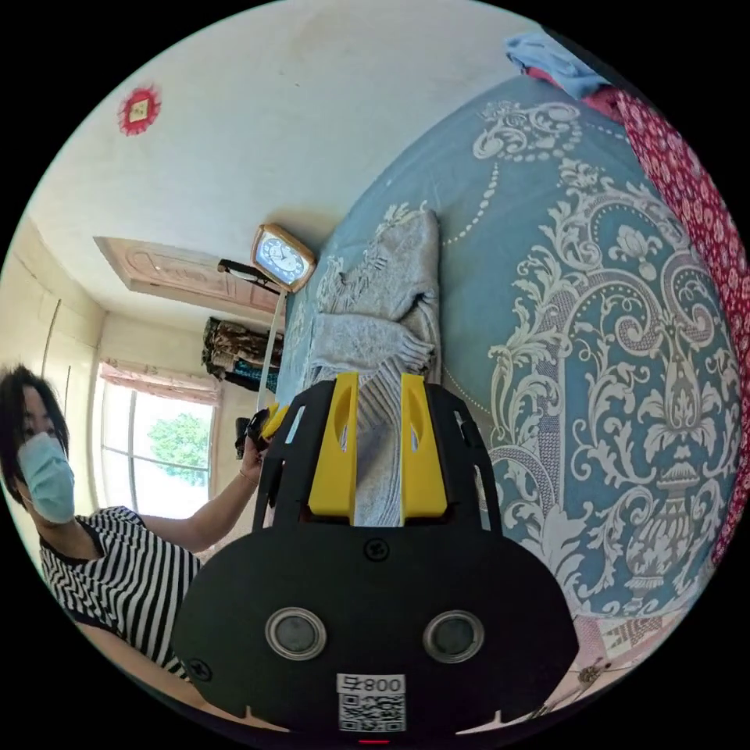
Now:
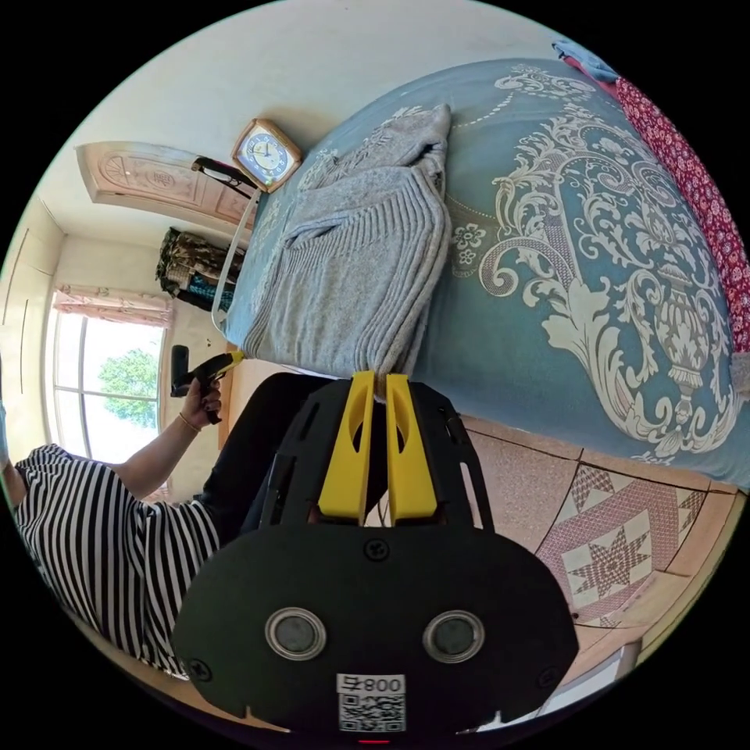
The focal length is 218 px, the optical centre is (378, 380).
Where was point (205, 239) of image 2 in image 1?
[245, 327]
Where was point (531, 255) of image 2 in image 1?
[519, 472]
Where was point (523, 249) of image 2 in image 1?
[512, 463]
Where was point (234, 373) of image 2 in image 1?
hidden
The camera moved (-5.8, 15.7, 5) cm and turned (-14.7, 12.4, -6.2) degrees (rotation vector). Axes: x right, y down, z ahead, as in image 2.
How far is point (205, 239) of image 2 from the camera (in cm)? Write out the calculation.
In image 1: (245, 327)
Lens distortion: too large to triangulate
Depth ≈ 148.0 cm
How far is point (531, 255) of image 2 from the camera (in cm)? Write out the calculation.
In image 1: (519, 472)
Lens distortion: too large to triangulate
Depth ≈ 14.7 cm
